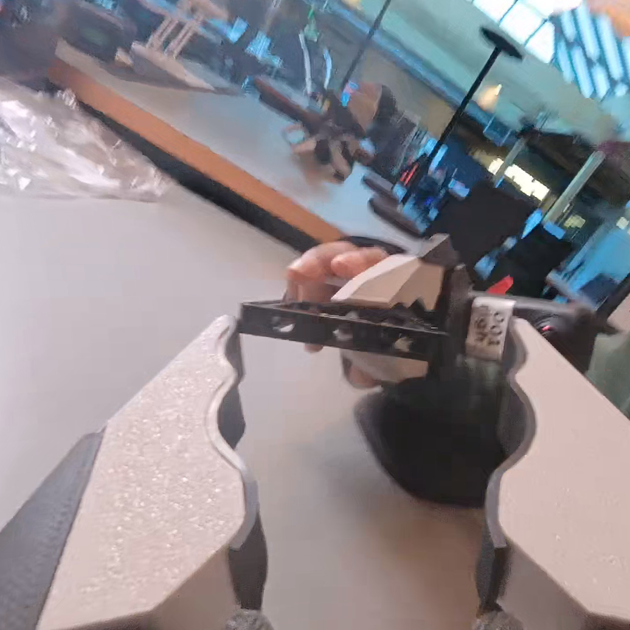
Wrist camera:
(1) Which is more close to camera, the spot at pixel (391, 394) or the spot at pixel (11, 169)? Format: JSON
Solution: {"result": "spot at pixel (391, 394)"}
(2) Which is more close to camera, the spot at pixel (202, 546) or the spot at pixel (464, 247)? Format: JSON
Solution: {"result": "spot at pixel (202, 546)"}
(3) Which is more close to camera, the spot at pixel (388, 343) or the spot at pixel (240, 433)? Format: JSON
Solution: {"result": "spot at pixel (240, 433)"}
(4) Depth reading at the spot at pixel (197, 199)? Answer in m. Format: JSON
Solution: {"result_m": 0.719}
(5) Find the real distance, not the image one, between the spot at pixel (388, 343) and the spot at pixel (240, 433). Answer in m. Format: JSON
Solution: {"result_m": 0.049}
